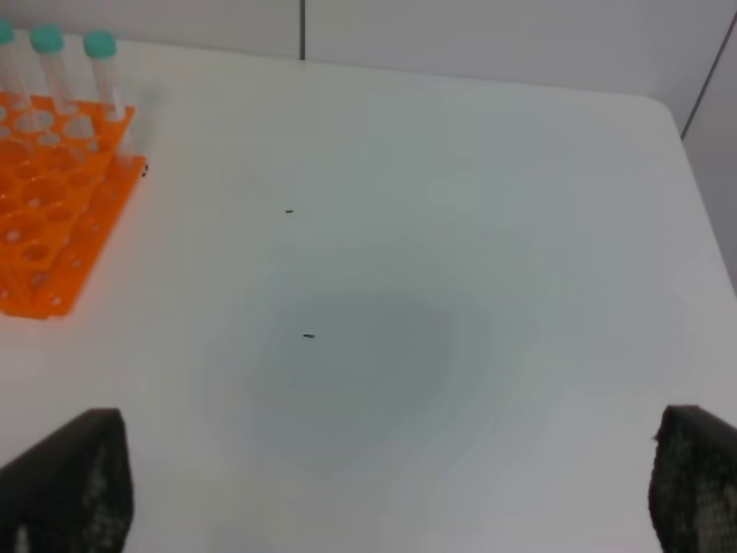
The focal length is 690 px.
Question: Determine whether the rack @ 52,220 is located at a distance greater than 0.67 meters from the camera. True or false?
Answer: False.

